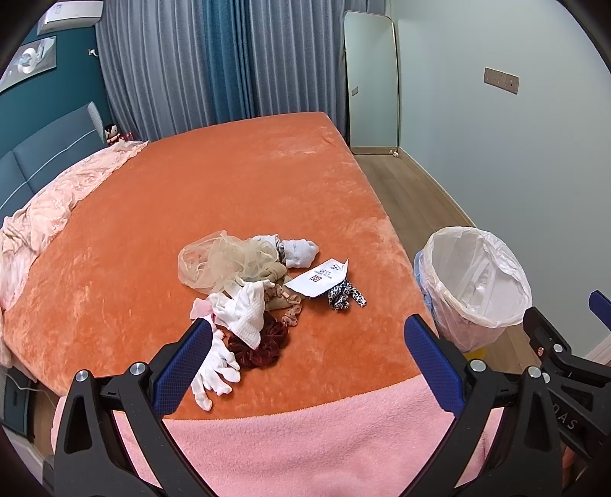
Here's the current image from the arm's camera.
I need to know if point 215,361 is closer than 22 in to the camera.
yes
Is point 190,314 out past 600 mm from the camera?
no
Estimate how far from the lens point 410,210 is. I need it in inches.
53.9 in
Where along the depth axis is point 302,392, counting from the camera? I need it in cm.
26.7 cm
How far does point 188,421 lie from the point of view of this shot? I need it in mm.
226 mm
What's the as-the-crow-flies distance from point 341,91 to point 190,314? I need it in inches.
82.4 in
